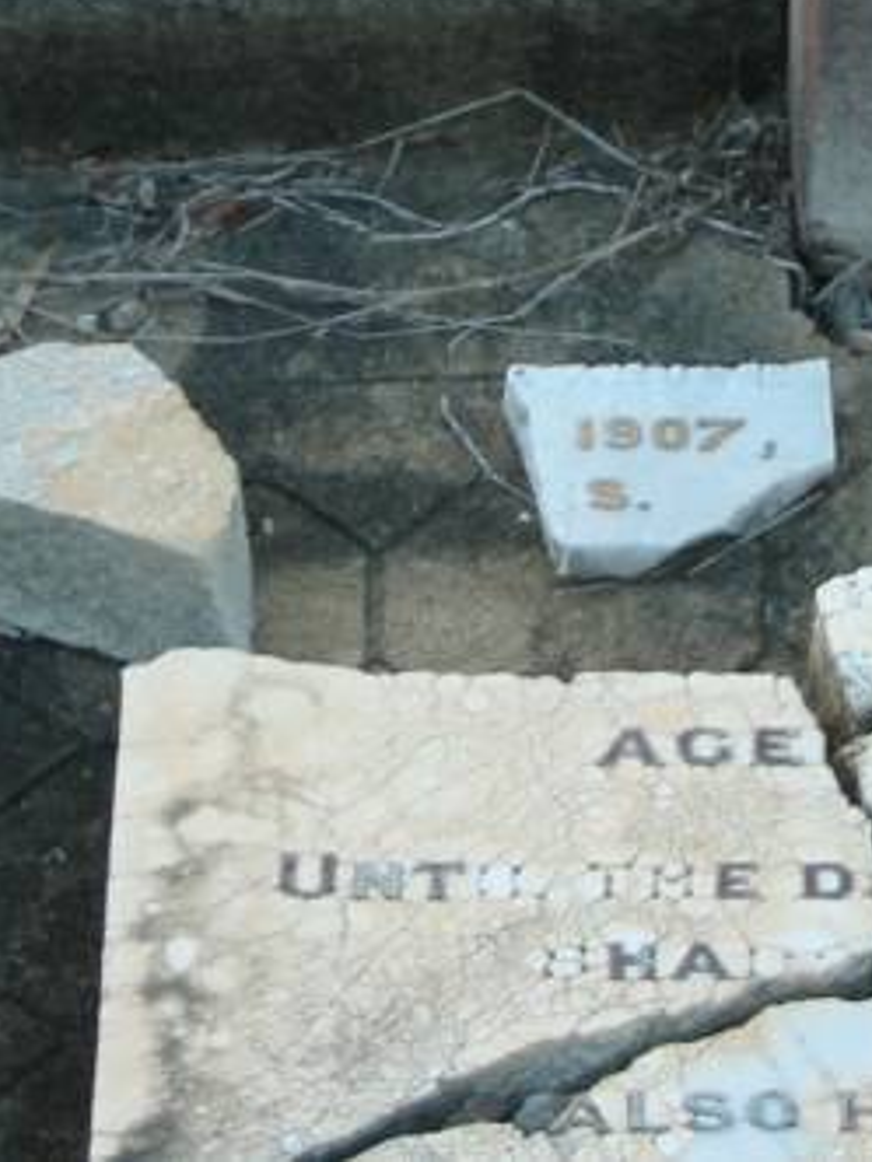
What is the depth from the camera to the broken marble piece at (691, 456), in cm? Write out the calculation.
Edge pixels: (520, 460), (838, 454)
Physical span across the view ~ 31.4 cm
Span in pixels = sqrt((838 - 520)**2 + (460 - 454)**2) = 318 px
Focal length ~ 3280 px
Distance = focal length * physical span / span in pixels = 3280 * 31.4 / 318 = 323.9 cm
